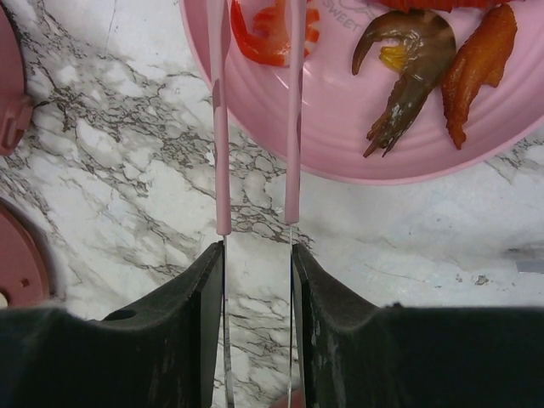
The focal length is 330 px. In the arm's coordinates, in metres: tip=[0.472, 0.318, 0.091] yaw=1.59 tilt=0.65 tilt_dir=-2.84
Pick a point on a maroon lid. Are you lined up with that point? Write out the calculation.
Maroon lid: pixel (15, 104)
Spot straight below the gripper: (289, 210)
Error right in the image ≈ -0.167 m
Error up in the image ≈ 0.070 m
Image right, in the arm's axes = (cos(yaw), sin(yaw)) = (cos(1.59), sin(1.59)) = (-0.019, 1.000)
Image up, in the arm's axes = (-sin(yaw), cos(yaw)) = (-1.000, -0.019)
Move = error right · image right + error up · image up = -0.167 · (-0.019, 1.000) + 0.070 · (-1.000, -0.019) = (-0.067, -0.168) m
Goal = tip + move = (0.472, 0.318) + (-0.067, -0.168) = (0.405, 0.150) m
Distance to move = √((-0.067)² + (-0.168)²) = 0.181 m
Lined up (within 0.02 m)? 0.181 ≥ 0.02, so no
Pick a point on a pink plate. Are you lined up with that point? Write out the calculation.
Pink plate: pixel (344, 102)
Spot straight below the gripper: (289, 210)
Error right in the image ≈ 0.033 m
Error up in the image ≈ 0.065 m
Image right, in the arm's axes = (cos(yaw), sin(yaw)) = (cos(1.59), sin(1.59)) = (-0.019, 1.000)
Image up, in the arm's axes = (-sin(yaw), cos(yaw)) = (-1.000, -0.019)
Move = error right · image right + error up · image up = 0.033 · (-0.019, 1.000) + 0.065 · (-1.000, -0.019) = (-0.066, 0.032) m
Goal = tip + move = (0.472, 0.318) + (-0.066, 0.032) = (0.406, 0.350) m
Distance to move = √((-0.066)² + 0.032²) = 0.073 m
Lined up (within 0.02 m)? 0.073 ≥ 0.02, so no
